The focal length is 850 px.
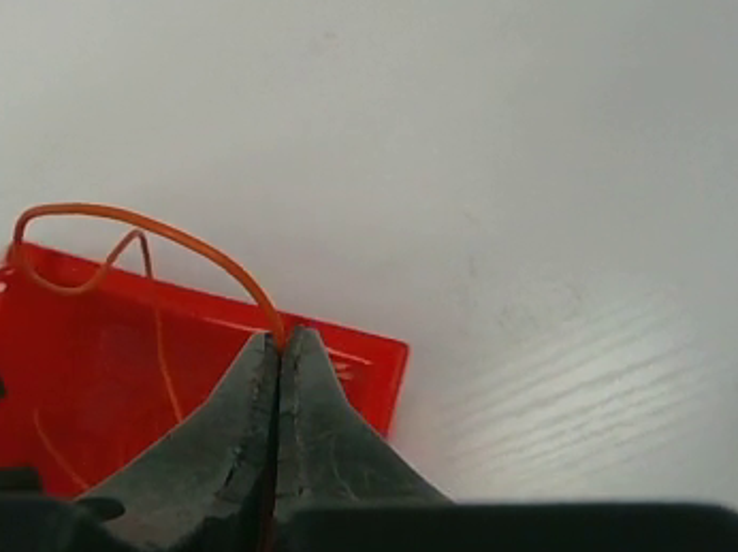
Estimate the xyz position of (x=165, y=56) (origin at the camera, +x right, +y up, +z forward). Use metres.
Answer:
(-0.096, 0.103, 0.385)

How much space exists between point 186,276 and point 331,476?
28.1cm

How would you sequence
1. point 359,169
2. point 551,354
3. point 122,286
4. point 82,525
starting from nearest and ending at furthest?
point 82,525 < point 122,286 < point 551,354 < point 359,169

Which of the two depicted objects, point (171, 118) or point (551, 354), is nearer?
point (551, 354)

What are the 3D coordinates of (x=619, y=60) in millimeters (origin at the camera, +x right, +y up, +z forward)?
(105, 91, 356)

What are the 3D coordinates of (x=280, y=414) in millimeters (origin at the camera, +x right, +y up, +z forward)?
(-11, -17, 103)

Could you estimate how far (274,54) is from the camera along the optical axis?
0.377 m

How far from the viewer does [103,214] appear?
14.37 inches

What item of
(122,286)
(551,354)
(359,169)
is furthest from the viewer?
(359,169)

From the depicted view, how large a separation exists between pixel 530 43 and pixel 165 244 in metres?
0.179

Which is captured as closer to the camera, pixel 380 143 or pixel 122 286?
pixel 122 286

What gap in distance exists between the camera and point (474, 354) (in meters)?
0.331

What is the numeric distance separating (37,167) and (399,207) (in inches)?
6.67

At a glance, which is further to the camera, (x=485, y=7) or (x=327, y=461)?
(x=485, y=7)

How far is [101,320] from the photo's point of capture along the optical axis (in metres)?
0.342

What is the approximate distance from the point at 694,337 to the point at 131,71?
0.269 metres

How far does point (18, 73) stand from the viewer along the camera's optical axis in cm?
39.3

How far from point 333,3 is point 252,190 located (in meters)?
0.097

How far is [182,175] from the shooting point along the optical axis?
36.7 cm

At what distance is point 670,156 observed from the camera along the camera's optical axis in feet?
1.125

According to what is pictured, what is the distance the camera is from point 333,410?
0.105 m

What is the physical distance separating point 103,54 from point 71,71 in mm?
17

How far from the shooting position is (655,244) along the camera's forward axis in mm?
335
